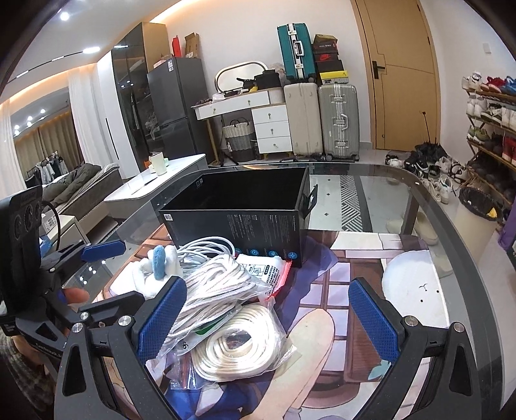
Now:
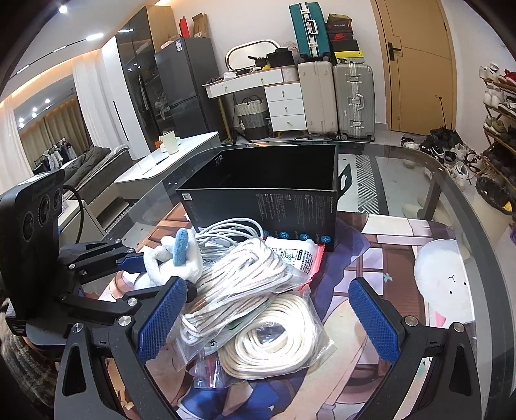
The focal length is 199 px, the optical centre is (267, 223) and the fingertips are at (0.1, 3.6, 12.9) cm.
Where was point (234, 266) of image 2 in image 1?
[205, 277]
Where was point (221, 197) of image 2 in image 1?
[198, 218]
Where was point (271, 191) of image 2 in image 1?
[240, 212]
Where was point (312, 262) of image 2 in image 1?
[279, 276]
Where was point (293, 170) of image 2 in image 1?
[267, 192]
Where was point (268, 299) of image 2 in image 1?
[235, 307]
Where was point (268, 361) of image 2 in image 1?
[235, 364]
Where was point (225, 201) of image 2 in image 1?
[202, 221]
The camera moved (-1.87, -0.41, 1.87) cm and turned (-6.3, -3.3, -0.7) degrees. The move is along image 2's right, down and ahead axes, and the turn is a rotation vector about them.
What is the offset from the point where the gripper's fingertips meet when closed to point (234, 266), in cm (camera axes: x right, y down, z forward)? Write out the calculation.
In image 1: (205, 277)
Lens distortion: too large to triangulate
Depth by eye ≈ 14.3 cm
Right of the camera = (x − centre x) × depth ÷ focal length = (234 − 267) × 14.3 ÷ 199 = -2.4 cm
Down from the camera = (y − centre y) × depth ÷ focal length = (266 − 223) × 14.3 ÷ 199 = 3.1 cm
Offset = (right, down, depth) − fingertips = (-2.4, 3.1, 14.3) − (0.1, 3.6, 12.9) = (-2.5, -0.5, 1.4) cm
If I closed now, would that point be between the fingertips? maybe
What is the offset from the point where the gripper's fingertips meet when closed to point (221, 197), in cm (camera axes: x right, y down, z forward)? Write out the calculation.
In image 1: (198, 218)
Lens distortion: too large to triangulate
Depth by eye ≈ 19.4 cm
Right of the camera ≈ -4.7 cm
Down from the camera ≈ -2.7 cm
Offset = (right, down, depth) − fingertips = (-4.7, -2.7, 19.4) − (0.1, 3.6, 12.9) = (-4.8, -6.3, 6.5) cm
If I closed now, would that point be between the fingertips? no
